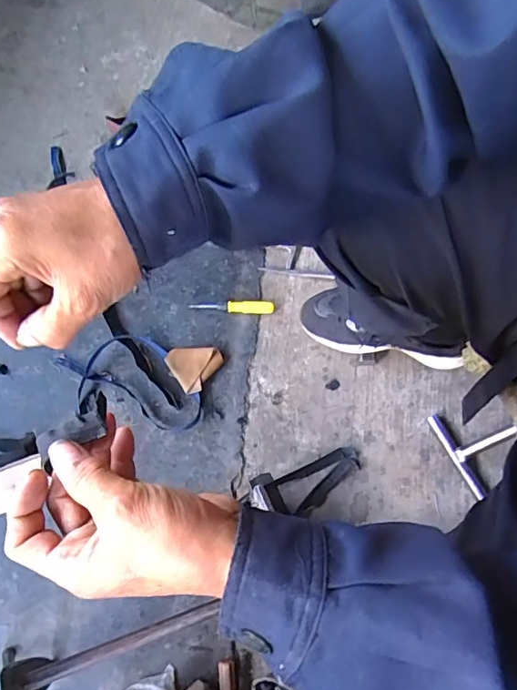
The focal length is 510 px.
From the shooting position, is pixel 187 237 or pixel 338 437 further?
pixel 338 437

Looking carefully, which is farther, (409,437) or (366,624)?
(409,437)

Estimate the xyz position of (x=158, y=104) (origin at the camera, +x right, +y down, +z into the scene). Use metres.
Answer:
(-0.060, -0.142, 0.319)

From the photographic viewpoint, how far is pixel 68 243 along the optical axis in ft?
0.93

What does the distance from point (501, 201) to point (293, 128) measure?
0.16 meters

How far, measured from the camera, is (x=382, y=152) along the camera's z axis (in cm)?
32.7

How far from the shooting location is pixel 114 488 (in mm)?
260

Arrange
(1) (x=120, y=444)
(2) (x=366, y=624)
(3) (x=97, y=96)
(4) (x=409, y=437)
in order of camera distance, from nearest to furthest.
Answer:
1. (2) (x=366, y=624)
2. (1) (x=120, y=444)
3. (4) (x=409, y=437)
4. (3) (x=97, y=96)

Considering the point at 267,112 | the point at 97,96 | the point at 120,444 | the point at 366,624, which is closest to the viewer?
the point at 366,624

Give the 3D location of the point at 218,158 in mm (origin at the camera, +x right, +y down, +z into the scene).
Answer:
(-23, -103, 298)

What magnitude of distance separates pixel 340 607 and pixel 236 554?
0.06 m

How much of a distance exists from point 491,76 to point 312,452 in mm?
555

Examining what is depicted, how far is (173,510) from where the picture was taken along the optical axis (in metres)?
0.26

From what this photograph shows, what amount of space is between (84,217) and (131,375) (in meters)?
0.51

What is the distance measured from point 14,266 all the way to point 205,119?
13.4cm

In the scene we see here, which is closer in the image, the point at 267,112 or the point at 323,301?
the point at 267,112

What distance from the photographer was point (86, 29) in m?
0.94

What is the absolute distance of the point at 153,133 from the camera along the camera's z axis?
1.010ft

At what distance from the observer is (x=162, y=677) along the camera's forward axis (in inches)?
24.47

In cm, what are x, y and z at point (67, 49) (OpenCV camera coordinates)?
(-33.6, -51.1, 93.6)

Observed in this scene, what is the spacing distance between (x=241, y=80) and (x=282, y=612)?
28.4cm

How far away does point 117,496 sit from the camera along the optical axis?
253mm

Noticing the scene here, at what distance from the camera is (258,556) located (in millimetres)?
251
